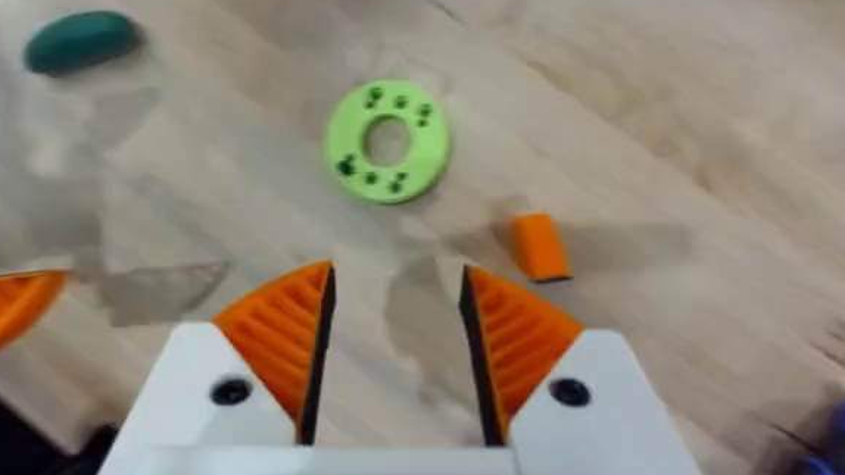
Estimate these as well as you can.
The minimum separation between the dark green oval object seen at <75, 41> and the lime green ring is 16.9 cm.
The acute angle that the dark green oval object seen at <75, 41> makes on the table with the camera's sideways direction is 17 deg.
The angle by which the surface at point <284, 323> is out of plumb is 27 deg.
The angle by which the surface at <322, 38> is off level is 0 deg.
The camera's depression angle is 87 deg.
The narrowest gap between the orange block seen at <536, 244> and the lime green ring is 6.2 cm.
